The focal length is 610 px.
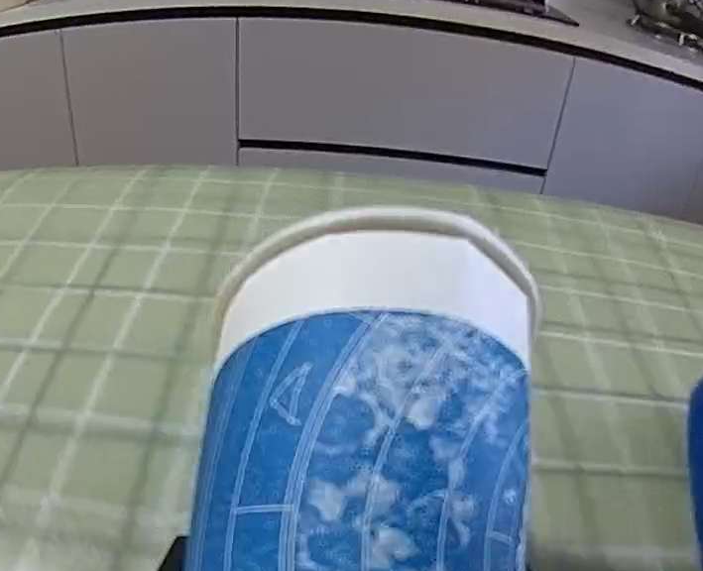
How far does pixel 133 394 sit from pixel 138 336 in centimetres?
3.1

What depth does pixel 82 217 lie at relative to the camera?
294 millimetres

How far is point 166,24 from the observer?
1267 millimetres

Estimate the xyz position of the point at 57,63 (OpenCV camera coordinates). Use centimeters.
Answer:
(-70.7, -57.4, 130.5)

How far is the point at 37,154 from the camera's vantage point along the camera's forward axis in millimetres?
1451

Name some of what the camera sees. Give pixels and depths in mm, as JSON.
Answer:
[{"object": "blue-and-white paper cup", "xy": [368, 513], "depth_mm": 75}, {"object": "kitchen counter", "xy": [358, 7], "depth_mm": 1263}]

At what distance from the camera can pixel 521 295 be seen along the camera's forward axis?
4.24 inches

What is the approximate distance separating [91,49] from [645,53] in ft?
4.289

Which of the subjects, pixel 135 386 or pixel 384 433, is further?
pixel 135 386

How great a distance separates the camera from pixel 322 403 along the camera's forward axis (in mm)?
84

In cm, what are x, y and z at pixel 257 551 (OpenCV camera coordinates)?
(-1.3, 3.5, 7.5)

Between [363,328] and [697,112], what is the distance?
160.6 centimetres

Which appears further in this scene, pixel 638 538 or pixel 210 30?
pixel 210 30

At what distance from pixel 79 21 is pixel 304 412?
1496 millimetres

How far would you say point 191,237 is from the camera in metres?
0.282

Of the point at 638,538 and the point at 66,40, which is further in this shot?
the point at 66,40

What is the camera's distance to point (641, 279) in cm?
29.1

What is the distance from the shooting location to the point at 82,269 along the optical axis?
0.844 ft
